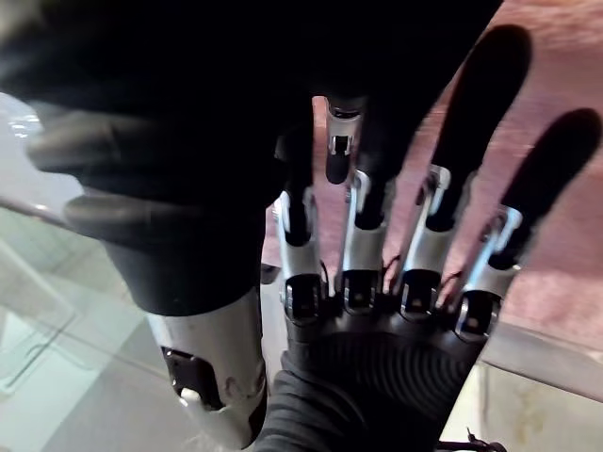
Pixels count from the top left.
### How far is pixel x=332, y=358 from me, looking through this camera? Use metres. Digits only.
0.126

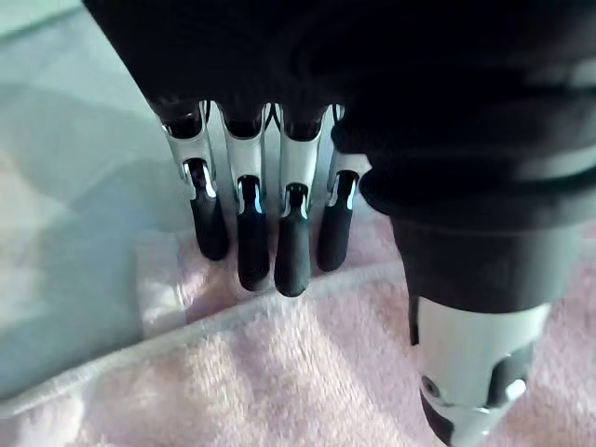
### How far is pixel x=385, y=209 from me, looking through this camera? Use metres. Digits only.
0.057

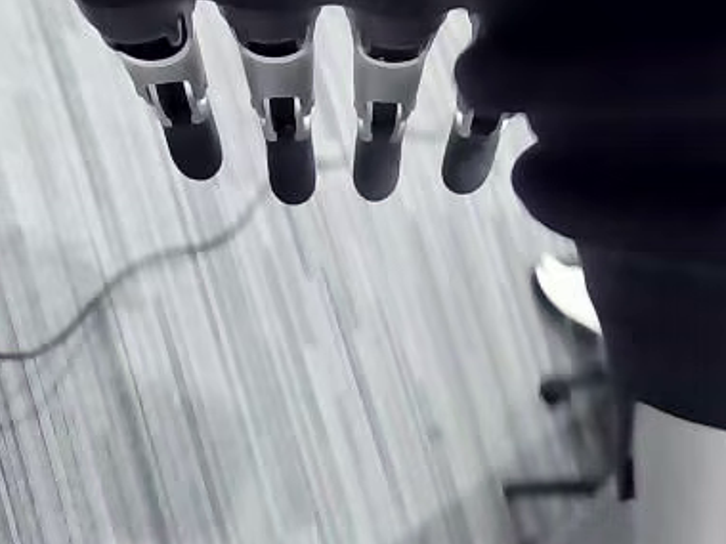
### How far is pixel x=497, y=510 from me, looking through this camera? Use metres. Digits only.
1.000

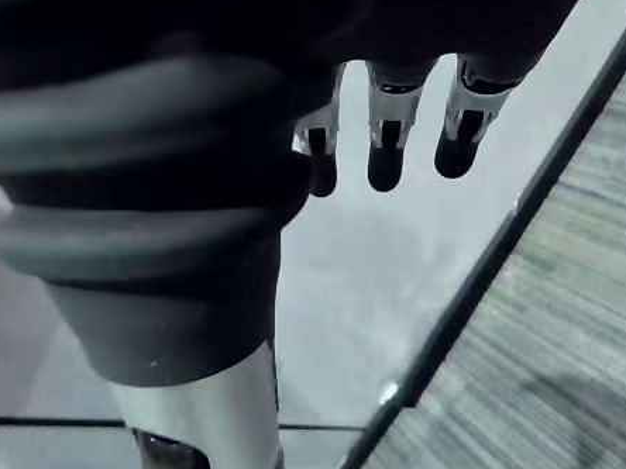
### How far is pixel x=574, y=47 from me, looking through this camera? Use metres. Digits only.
0.622

